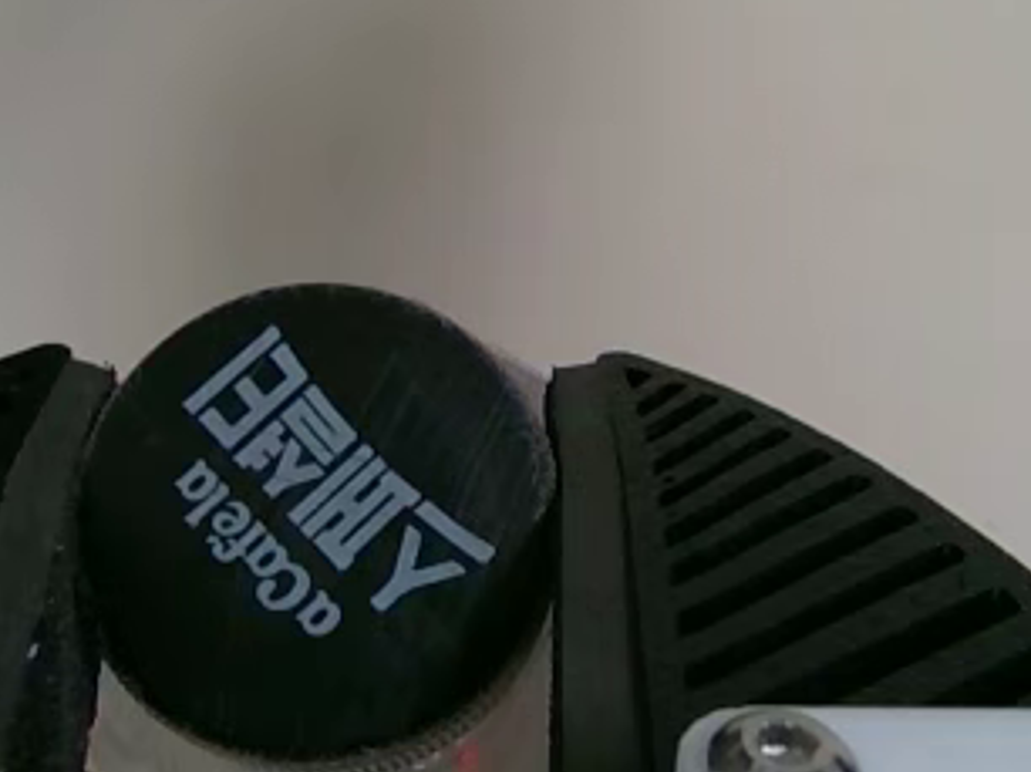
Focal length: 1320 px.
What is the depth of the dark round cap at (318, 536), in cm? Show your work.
Real size: about 3.9 cm
Edge pixels: (318, 288), (318, 760)
Size in pixels = 760 - 288 = 472 px
Distance from the camera = focal length * real size / size in pixels = 1320 * 3.9 / 472 = 10.9 cm
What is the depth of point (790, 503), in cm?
10.0
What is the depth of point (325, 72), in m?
0.32
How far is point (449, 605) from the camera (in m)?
0.10
